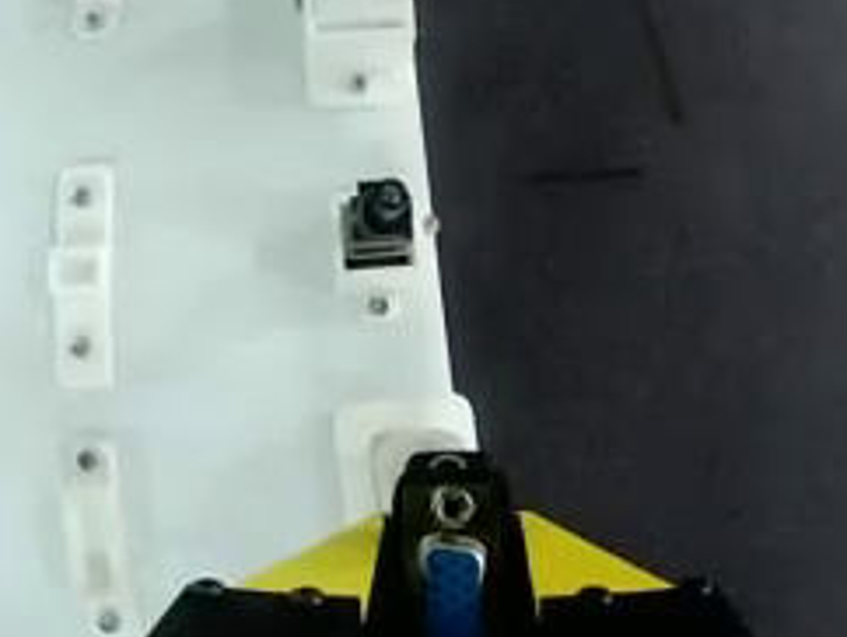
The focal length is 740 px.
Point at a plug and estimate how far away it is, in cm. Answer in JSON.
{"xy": [446, 589], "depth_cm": 9.7}
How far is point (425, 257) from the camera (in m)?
0.196
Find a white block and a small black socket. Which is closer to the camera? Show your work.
White block: at (358, 64), depth ≈ 19.5 cm
Small black socket: at (379, 222), depth ≈ 16.9 cm
Compare the depths: 16.9 < 19.5
Answer: small black socket
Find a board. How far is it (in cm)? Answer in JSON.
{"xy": [215, 106], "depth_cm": 19.2}
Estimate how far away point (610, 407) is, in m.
0.204
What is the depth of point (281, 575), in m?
0.092
